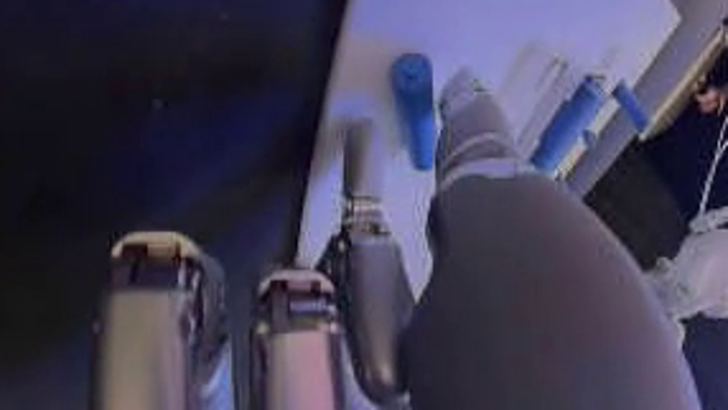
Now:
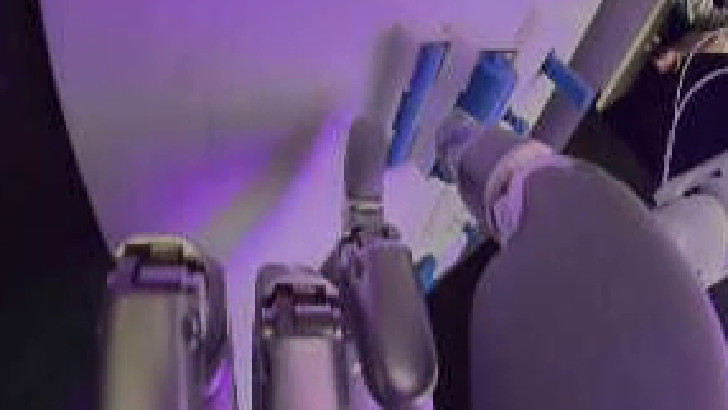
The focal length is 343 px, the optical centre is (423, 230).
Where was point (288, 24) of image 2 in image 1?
[478, 25]
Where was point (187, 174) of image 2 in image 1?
[383, 114]
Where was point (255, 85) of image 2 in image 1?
[446, 62]
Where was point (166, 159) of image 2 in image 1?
[377, 98]
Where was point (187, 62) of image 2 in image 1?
[416, 32]
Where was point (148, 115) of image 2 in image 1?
[380, 61]
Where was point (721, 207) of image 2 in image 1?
out of view
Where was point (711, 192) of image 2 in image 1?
out of view
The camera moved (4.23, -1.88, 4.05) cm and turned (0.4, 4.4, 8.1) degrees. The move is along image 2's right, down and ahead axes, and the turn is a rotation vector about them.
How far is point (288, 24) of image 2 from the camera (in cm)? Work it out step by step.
In image 1: (478, 25)
Lens distortion: too large to triangulate
Estimated depth: about 9.0 cm
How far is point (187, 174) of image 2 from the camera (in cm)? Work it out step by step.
In image 1: (383, 114)
Lens distortion: too large to triangulate
Estimated depth: about 9.1 cm
